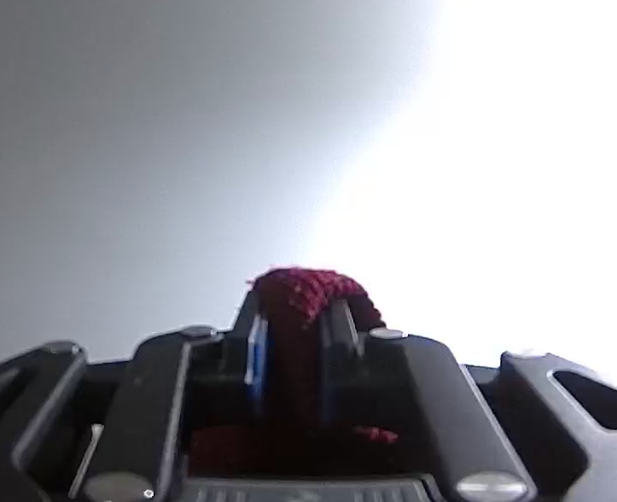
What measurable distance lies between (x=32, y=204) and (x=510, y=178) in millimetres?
508

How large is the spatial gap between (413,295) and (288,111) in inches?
9.53

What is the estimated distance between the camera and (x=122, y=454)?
0.070 metres

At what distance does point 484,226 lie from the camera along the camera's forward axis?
684 mm

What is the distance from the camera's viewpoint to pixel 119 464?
0.068 metres

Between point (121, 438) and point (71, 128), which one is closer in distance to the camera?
point (121, 438)

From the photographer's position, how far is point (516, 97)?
2.119ft

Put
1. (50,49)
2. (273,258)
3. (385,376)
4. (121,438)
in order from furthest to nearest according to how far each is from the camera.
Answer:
1. (273,258)
2. (50,49)
3. (385,376)
4. (121,438)

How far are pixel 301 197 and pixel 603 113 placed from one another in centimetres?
36.1

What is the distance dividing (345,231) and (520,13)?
29.8 centimetres

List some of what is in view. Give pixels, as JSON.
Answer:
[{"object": "dark red knitted woollen garment", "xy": [311, 294]}]

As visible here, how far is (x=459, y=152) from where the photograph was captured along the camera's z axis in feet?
2.148

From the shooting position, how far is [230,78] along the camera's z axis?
1.969 ft

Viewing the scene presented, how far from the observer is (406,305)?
69.5cm

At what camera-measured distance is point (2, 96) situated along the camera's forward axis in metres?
0.573

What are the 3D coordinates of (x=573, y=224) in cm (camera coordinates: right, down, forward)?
(30.8, -2.3, 70.1)

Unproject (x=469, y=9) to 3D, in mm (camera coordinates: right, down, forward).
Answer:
(167, -244, 609)

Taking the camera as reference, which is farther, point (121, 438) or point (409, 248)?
point (409, 248)
